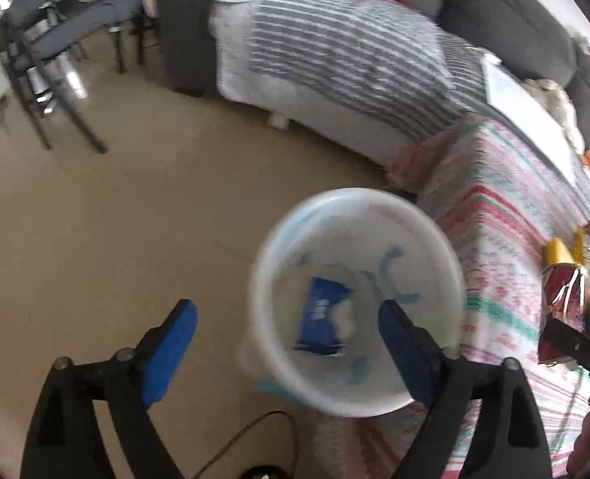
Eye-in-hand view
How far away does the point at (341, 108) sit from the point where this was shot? 48.2 cm
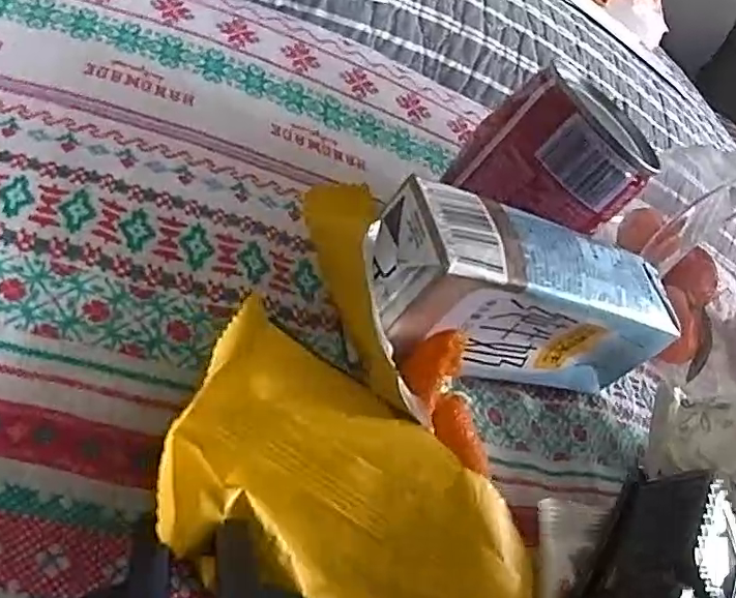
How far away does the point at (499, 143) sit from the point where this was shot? 20.5 cm
